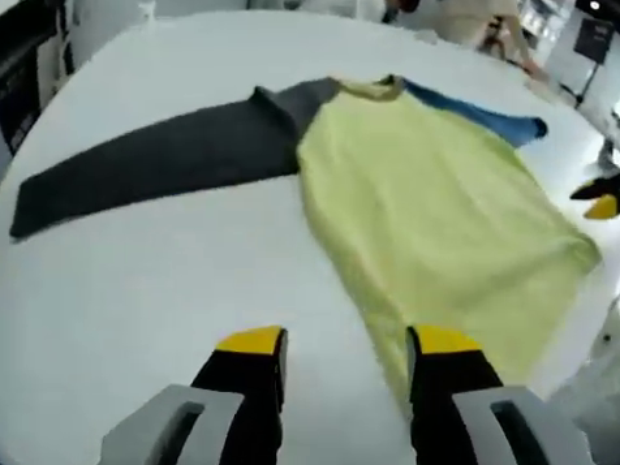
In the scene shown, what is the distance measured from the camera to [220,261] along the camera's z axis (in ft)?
0.622

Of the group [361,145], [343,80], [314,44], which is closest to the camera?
[361,145]

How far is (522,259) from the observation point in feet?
0.721

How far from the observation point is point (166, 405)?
56mm

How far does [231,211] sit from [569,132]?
1.049 m

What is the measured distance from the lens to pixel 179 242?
0.632 feet

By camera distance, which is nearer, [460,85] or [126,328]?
[126,328]

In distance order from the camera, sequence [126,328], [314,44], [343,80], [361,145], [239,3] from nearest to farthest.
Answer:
[126,328], [361,145], [343,80], [314,44], [239,3]

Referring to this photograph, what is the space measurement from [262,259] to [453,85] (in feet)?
1.965

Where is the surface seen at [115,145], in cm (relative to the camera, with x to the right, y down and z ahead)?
(-21.9, -8.8, 24.0)

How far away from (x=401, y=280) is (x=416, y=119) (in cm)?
26.5

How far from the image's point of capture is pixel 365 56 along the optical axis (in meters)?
0.519

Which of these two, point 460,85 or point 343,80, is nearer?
point 343,80

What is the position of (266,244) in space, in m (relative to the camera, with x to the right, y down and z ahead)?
(-0.032, 0.009, 0.203)

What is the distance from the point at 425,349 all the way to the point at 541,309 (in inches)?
7.98

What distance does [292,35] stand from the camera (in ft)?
1.836

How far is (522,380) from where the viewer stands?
0.147 meters

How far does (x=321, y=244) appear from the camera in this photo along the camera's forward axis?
20.8cm

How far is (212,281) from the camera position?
179 millimetres

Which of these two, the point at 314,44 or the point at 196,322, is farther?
the point at 314,44

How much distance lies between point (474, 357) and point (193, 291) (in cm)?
16.4

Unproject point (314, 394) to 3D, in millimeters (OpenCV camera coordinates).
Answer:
(0, 95, 144)

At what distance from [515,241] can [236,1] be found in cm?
258.9
